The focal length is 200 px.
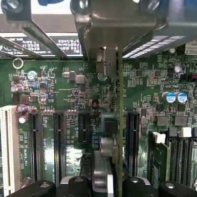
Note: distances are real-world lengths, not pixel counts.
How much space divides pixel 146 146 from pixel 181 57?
8.1 centimetres

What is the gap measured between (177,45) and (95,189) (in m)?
0.085

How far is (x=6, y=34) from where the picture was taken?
166 millimetres

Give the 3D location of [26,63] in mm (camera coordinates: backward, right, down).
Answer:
(-165, -60, -29)

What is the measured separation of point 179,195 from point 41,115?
0.118 metres

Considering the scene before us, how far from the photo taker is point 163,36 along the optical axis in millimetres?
75

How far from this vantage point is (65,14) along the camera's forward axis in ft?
0.546

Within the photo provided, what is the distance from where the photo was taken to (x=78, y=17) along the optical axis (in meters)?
0.061

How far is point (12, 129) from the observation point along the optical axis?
15.6 centimetres

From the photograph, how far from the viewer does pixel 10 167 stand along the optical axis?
0.525 ft

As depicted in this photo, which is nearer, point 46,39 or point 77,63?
point 46,39

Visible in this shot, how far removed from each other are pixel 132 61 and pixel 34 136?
0.104 metres

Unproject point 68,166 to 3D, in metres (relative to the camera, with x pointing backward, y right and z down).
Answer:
(-0.174, -0.026, 0.059)

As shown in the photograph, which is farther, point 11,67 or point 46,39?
point 11,67

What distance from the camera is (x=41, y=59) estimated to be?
16.6 cm

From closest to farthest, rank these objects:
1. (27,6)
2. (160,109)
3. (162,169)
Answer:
(27,6), (162,169), (160,109)

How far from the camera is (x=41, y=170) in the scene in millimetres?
172
